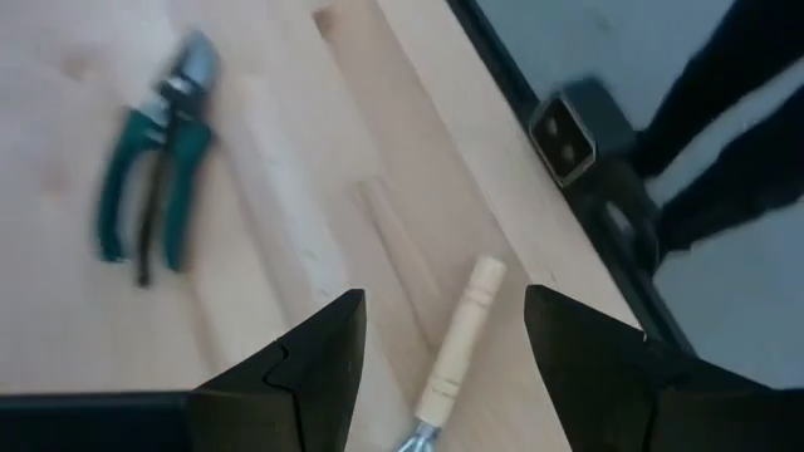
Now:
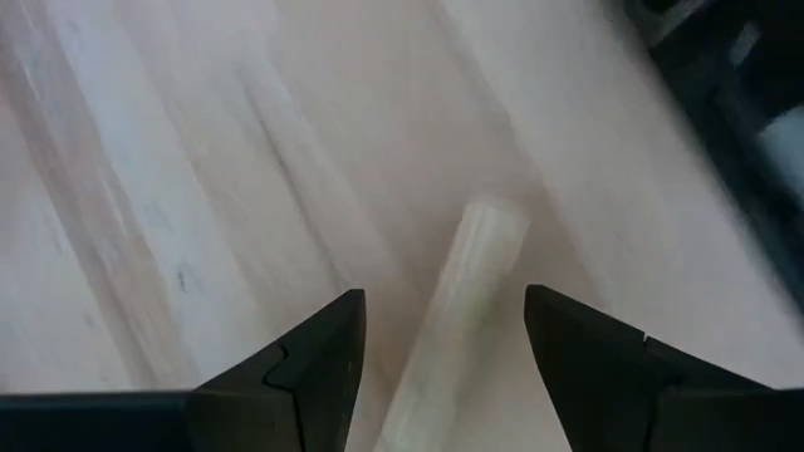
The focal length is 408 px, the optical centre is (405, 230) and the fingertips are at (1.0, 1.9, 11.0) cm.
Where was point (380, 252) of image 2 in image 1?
[430, 281]
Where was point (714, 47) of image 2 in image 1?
[589, 192]
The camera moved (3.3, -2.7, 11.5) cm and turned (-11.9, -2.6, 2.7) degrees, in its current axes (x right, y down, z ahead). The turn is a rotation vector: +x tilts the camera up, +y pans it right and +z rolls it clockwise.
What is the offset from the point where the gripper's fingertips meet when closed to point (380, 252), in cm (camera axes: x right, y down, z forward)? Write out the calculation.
In image 1: (430, 281)
Lens distortion: small
With the camera's turn undone = (430, 281) rotated by (11.9, 2.6, -2.7) degrees = (449, 194)
Shift in x = 449 - 380 = 69 px
Pixels from centre = 449 - 405 = 44 px
Depth = (focal length * move right - pixels from centre * move ahead) / shift = (408 * 3.3 - 44 * 11.5) / 69 = (1346.4 - 506) / 69 = 840.4 / 69 = 12.2 cm
Right of the camera = (x - centre x) * depth / focal length = (380 - 405) * 12.2 / 408 = -0.7 cm
Down from the camera = (y - centre y) * depth / focal length = (252 - 230) * 12.2 / 408 = 0.7 cm
From the fingertips = (right, down, depth) - fingertips = (-0.7, 0.7, 12.2) - (1.0, 1.9, 11.0) = (-1.7, -1.2, 1.2) cm
If I closed now, would that point be between the fingertips? no
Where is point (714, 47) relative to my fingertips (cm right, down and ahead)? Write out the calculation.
In image 1: (589, 192)
Lens distortion: small
With the camera's turn undone = (589, 192) rotated by (11.9, 2.6, -2.7) degrees = (617, 92)
Shift in x = 617 - 714 = -97 px
Pixels from centre = 617 - 405 = 212 px
Depth = (focal length * move right - pixels from centre * move ahead) / shift = (408 * 3.3 - 212 * 11.5) / (-97) = (1346.4 - 2438) / (-97) = -1091.6 / (-97) = 11.3 cm
Right of the camera = (x - centre x) * depth / focal length = (714 - 405) * 11.3 / 408 = 8.6 cm
Down from the camera = (y - centre y) * depth / focal length = (47 - 230) * 11.3 / 408 = -5.1 cm
From the fingertips = (right, down, depth) - fingertips = (8.6, -5.1, 11.3) - (1.0, 1.9, 11.0) = (7.6, -7.0, 0.3) cm
If I closed now, would that point be between the fingertips? no
